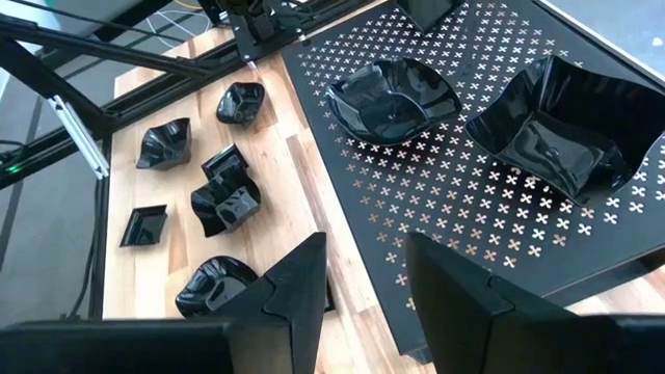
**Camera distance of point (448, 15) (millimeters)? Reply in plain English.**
Along the camera's viewing axis, point (448, 15) is 323 mm out.

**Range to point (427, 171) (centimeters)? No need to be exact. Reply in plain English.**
In this image, the depth of point (427, 171) is roughly 25 cm.

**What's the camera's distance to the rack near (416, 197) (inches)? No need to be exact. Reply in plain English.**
From where the picture was taken, the rack near (416, 197) is about 9 in away.

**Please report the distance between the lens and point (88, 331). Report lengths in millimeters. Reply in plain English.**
From the lens, point (88, 331) is about 34 mm away.

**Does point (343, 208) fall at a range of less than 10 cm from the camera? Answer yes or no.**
No.

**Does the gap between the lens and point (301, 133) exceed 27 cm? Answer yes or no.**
Yes.

